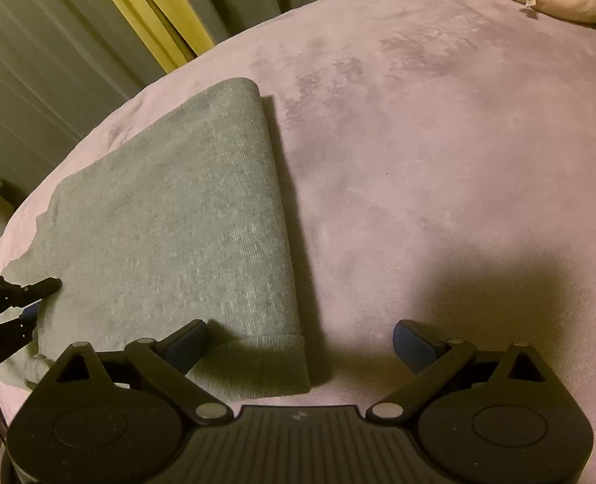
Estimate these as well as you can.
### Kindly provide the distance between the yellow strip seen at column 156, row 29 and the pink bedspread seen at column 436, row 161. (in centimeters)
103.9

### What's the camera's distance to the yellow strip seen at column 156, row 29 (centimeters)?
73.2

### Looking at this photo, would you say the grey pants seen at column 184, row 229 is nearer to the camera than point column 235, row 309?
No.

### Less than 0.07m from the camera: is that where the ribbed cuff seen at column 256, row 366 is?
No.

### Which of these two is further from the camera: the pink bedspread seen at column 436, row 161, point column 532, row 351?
pink bedspread seen at column 436, row 161

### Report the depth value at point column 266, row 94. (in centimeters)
27.3

